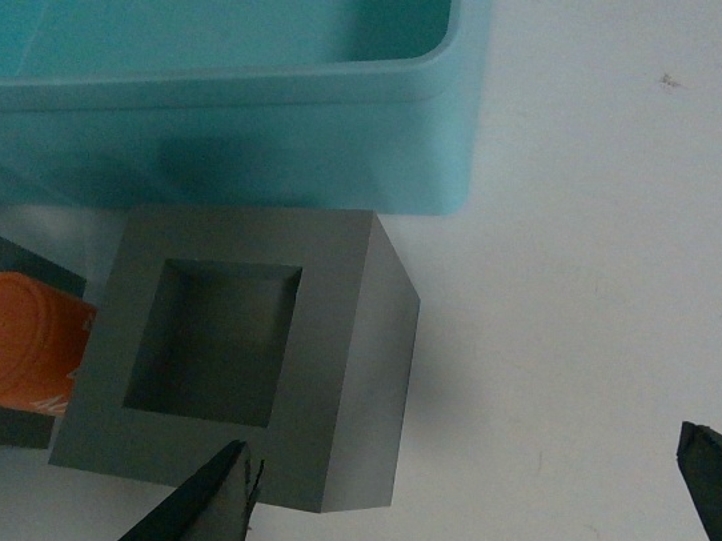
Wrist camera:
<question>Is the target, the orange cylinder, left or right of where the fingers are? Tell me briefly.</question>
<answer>My answer: left.</answer>
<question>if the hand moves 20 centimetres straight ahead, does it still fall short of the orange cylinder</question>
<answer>No</answer>
